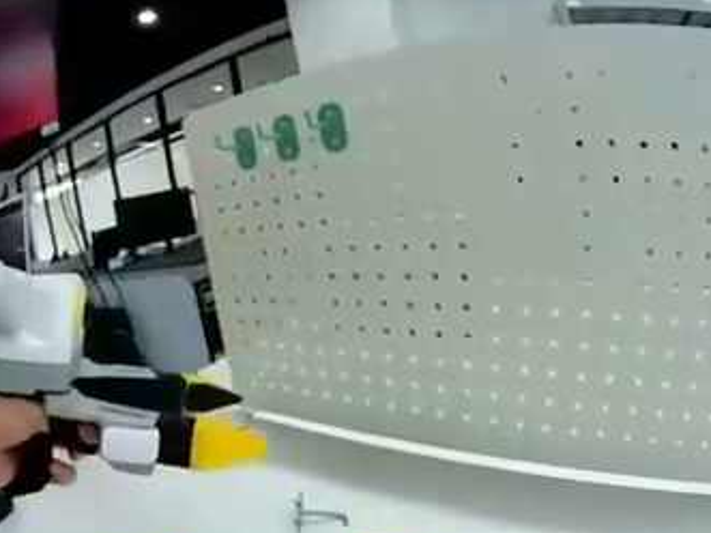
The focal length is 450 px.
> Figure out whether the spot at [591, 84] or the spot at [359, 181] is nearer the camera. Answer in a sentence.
Comparing the spot at [359, 181] and the spot at [591, 84], the smaller distance from the camera belongs to the spot at [591, 84].
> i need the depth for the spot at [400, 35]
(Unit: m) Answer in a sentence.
The spot at [400, 35] has a depth from the camera of 2.493 meters.
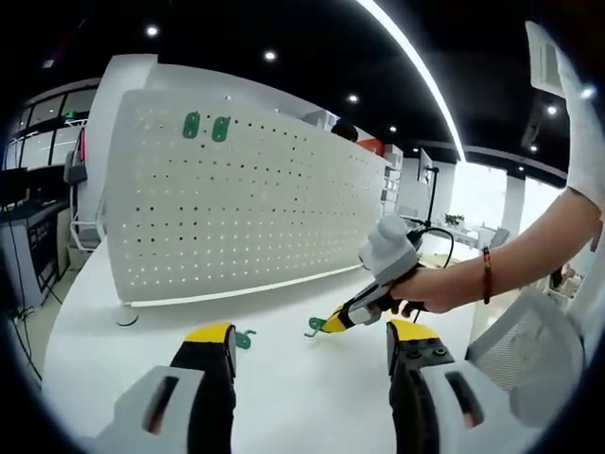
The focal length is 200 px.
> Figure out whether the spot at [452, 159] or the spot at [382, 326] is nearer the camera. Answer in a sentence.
Comparing the spot at [382, 326] and the spot at [452, 159], the smaller distance from the camera belongs to the spot at [382, 326].
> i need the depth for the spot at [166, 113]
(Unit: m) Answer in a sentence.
The spot at [166, 113] has a depth from the camera of 0.212 meters.
